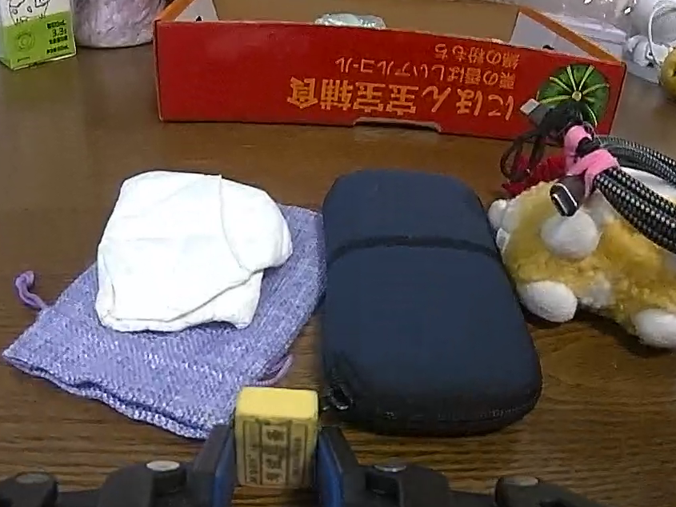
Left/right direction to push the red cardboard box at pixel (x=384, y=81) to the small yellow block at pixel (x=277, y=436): left.
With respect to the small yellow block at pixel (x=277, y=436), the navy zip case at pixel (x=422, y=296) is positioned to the right in the frame.
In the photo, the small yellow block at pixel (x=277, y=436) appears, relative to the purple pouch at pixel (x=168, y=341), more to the right.
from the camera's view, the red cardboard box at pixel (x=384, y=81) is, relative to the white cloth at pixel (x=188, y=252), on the right.
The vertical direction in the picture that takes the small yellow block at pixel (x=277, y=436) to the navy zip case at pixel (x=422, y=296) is up.
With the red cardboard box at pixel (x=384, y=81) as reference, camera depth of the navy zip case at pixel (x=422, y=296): closer.
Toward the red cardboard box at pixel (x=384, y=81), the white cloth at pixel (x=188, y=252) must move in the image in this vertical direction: up.
